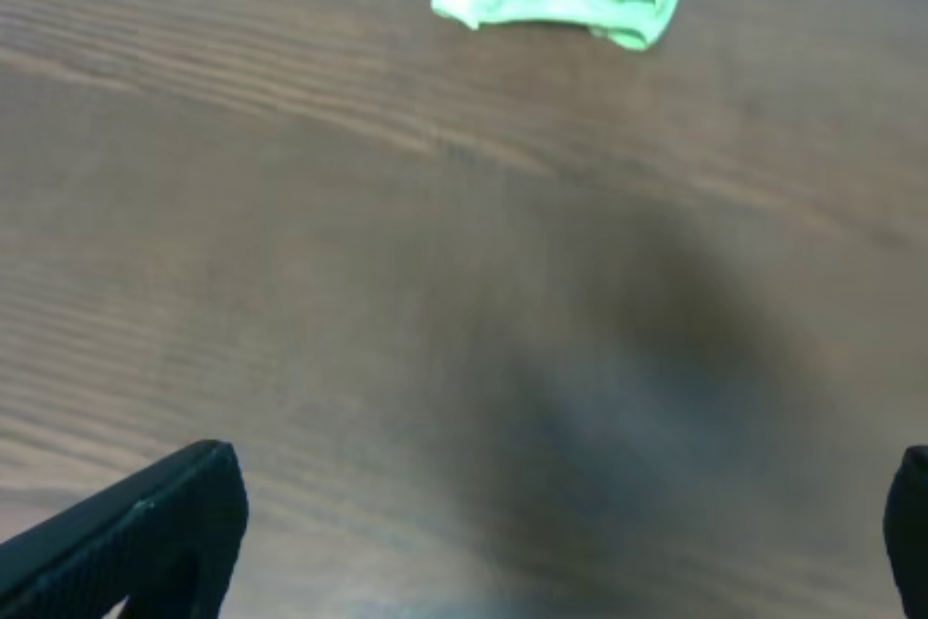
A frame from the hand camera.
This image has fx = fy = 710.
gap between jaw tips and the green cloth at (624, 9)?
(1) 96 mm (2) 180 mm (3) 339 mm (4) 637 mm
(3) 339 mm
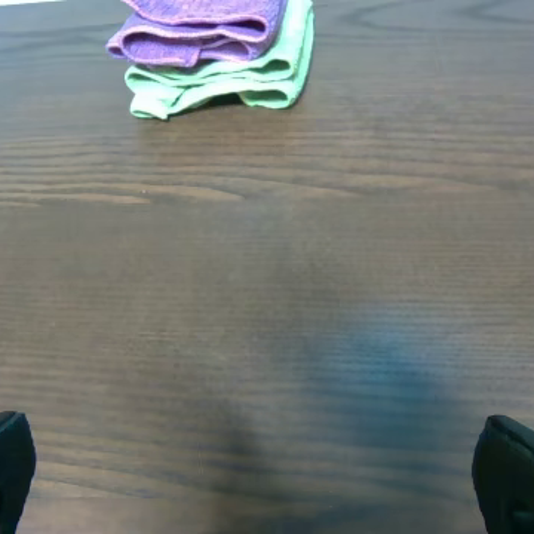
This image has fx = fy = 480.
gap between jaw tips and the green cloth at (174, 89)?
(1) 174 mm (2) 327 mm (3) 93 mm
(2) 327 mm
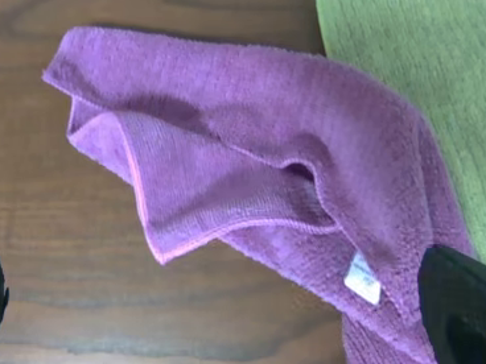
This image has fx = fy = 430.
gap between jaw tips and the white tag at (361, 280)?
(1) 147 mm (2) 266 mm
(1) 147 mm
